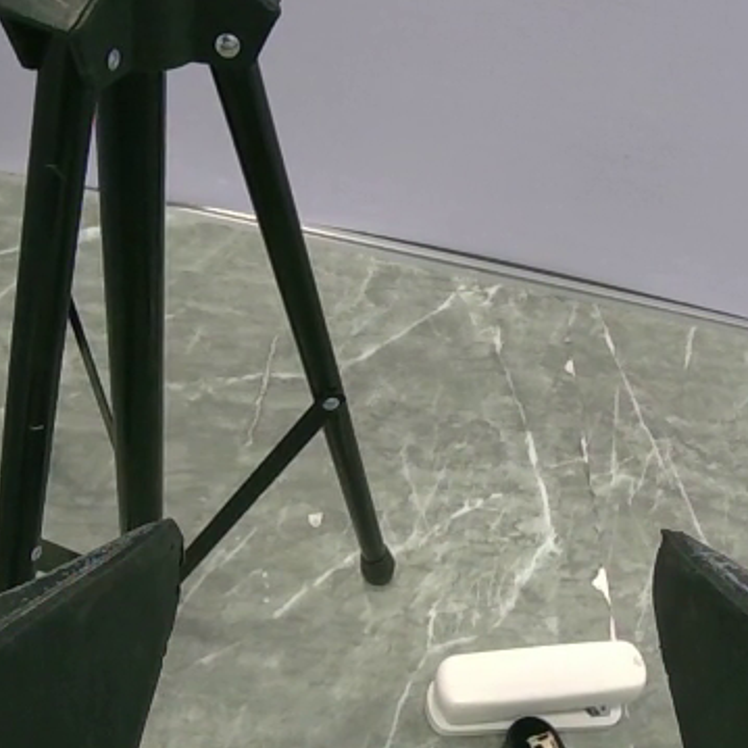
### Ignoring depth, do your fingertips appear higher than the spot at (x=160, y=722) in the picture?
Yes

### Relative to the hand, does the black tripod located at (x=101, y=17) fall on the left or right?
Left

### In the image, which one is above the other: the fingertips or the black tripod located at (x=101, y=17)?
The black tripod located at (x=101, y=17)

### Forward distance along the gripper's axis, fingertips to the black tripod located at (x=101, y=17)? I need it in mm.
Roughly 106mm

